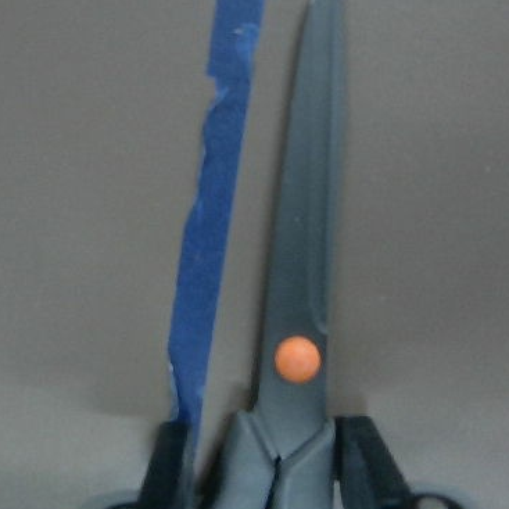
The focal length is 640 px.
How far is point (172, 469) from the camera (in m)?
0.131
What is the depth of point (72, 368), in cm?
14.7
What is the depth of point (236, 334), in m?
0.148
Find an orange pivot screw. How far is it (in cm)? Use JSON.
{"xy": [296, 358], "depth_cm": 14.4}
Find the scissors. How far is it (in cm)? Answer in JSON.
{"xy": [265, 499], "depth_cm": 14.5}
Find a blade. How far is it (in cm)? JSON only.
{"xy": [290, 409], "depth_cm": 14.5}
